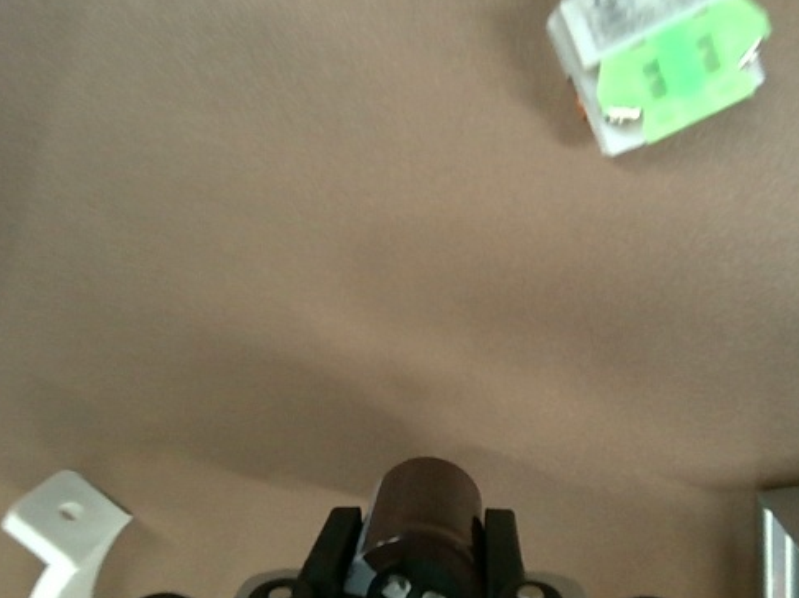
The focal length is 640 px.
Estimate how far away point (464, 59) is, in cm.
15.8
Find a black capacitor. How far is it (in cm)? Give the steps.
Position in the image: (416, 577)
Endpoints: (354, 557), (482, 557)
Span in the image = 482 − 354 = 128 px
Actual span ≈ 2.7 cm
Distance = focal length × actual span / span in the image = 640 × 2.7 / 128 = 13.5 cm
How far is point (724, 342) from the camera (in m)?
0.178
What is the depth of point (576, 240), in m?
0.171
